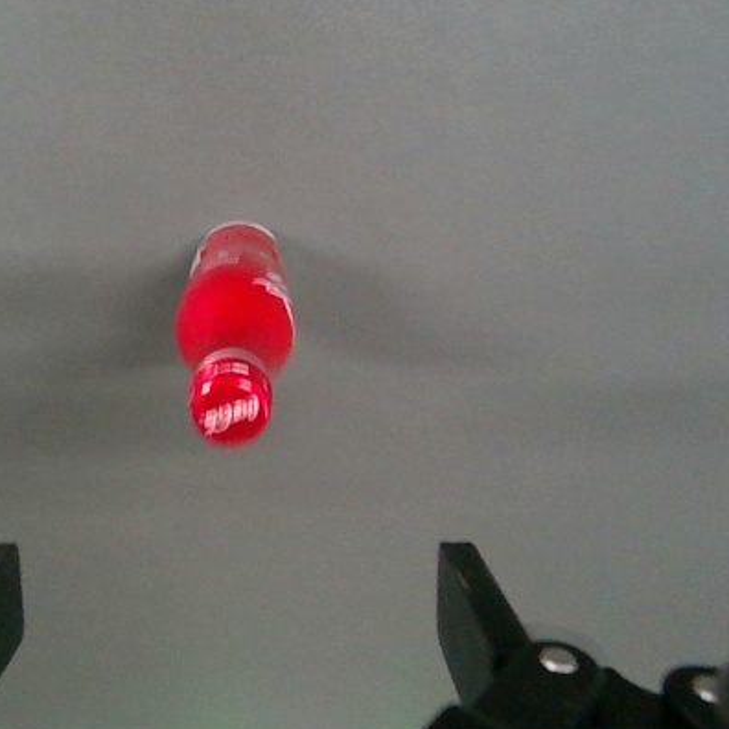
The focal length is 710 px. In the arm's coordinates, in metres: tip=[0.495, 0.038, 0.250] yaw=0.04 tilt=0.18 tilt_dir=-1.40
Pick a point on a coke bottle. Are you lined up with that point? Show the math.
Coke bottle: at (214, 324)
Going straight down, the gripper lands at: (229, 428)
Error right in the picture ~ -0.006 m
Error up in the picture ~ 0.017 m
Picture right, in the arm's axes = (cos(yaw), sin(yaw)) = (cos(0.04), sin(0.04)) = (0.999, 0.040)
Picture up, in the arm's axes = (-sin(yaw), cos(yaw)) = (-0.040, 0.999)
Move = error right * picture right + error up * picture up = -0.006 * (0.999, 0.040) + 0.017 * (-0.040, 0.999) = (-0.007, 0.017) m
Target = tip + move = (0.495, 0.038) + (-0.007, 0.017) = (0.488, 0.055) m
Distance to move = sqrt((-0.007)**2 + 0.017**2) = 0.018 m
Lined up (within 0.02 m)? 0.018 < 0.02, so yes
